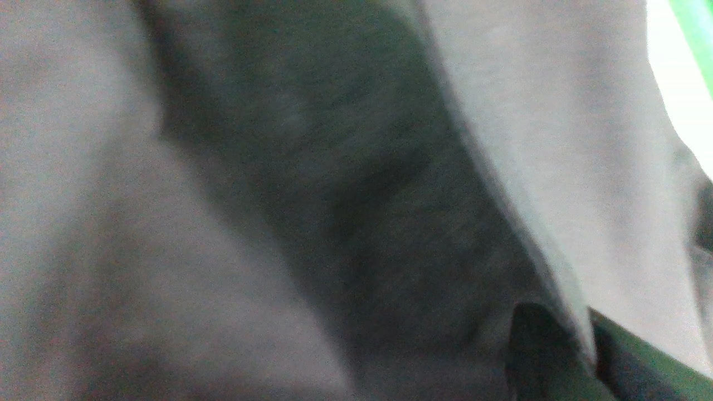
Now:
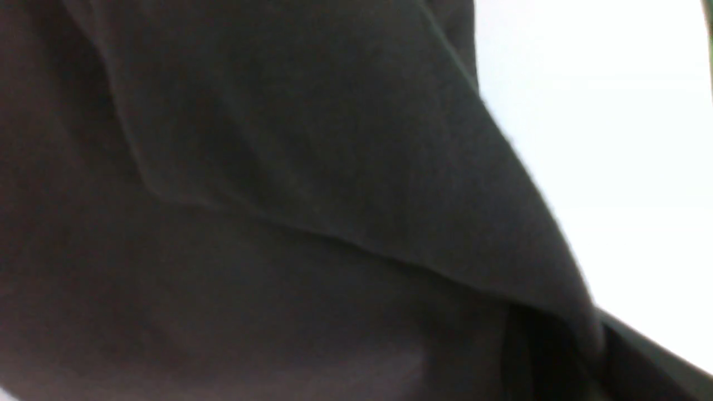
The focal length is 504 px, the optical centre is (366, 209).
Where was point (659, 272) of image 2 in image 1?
out of view
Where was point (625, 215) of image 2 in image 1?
out of view
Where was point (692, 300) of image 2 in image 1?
out of view
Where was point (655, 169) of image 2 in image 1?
out of view
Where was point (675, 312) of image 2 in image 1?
out of view
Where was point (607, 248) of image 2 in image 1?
out of view
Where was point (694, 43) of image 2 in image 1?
out of view
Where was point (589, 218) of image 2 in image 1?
out of view
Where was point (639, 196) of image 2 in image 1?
out of view
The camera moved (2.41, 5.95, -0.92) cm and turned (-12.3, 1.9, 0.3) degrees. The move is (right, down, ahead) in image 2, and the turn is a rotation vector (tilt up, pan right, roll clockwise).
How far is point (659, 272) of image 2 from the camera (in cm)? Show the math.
Match in image 1: out of view, so can't triangulate
Estimated depth ≈ 29.0 cm
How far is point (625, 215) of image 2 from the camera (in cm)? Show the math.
Match in image 1: out of view, so can't triangulate
Estimated depth ≈ 27.6 cm
